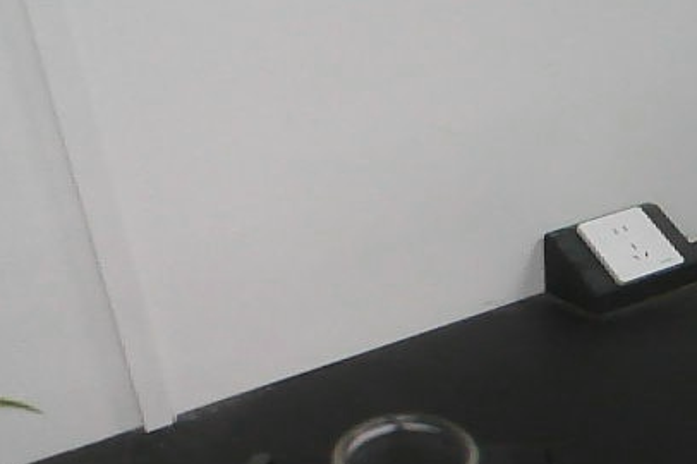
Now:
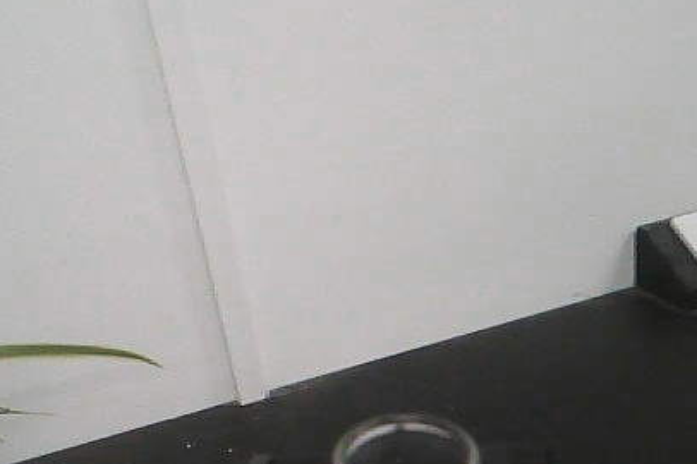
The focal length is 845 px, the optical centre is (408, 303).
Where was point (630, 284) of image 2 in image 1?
[541, 291]
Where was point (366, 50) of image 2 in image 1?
[265, 63]
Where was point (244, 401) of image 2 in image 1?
[149, 428]
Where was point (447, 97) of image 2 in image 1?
[350, 109]
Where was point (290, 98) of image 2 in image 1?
[187, 113]
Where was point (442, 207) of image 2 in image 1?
[349, 220]
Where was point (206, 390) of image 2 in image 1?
[107, 419]
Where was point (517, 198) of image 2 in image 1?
[425, 209]
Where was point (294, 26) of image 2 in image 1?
[187, 39]
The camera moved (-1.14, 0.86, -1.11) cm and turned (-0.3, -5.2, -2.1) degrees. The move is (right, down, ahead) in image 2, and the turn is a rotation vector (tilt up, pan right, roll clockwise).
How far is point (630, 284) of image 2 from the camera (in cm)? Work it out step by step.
In image 1: (541, 291)
Lens distortion: small
Without the rotation = (541, 291) rotated by (0.3, 5.2, 2.1) degrees = (621, 293)
Parallax in x = 621 - 630 = -9 px, too small to triangulate
Depth ~ 93.0 cm
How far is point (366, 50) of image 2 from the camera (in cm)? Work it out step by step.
In image 1: (265, 63)
Lens distortion: small
Without the rotation = (265, 63) rotated by (0.3, 5.2, 2.1) degrees = (352, 57)
Parallax in x = 352 - 366 = -14 px
Pixels from centre = 352 - 408 = -56 px
Depth = (focal length * move right - pixels from centre * move ahead) / parallax = (845 * (-1.14) - (-56) * (-1.11)) / (-14) = (-963.3 - 62.16) / (-14) = -1025.46 / (-14) = 73.2 cm
